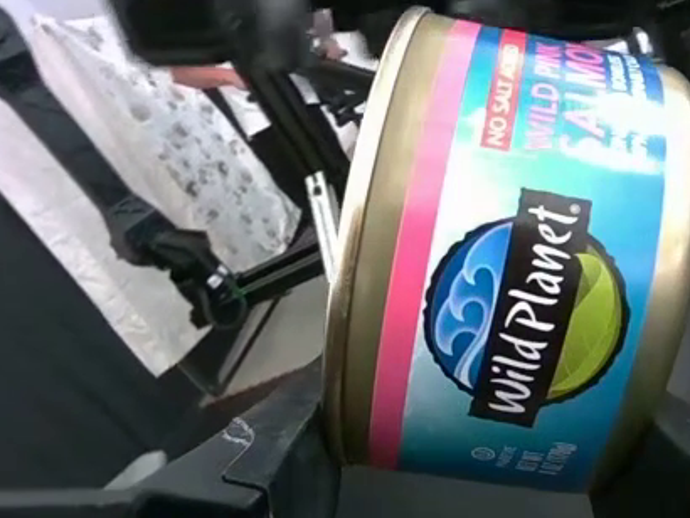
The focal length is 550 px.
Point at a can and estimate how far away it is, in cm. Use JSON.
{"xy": [520, 222], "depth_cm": 7.2}
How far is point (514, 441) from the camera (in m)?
0.08
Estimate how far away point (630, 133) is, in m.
0.07
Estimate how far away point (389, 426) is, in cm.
8.1
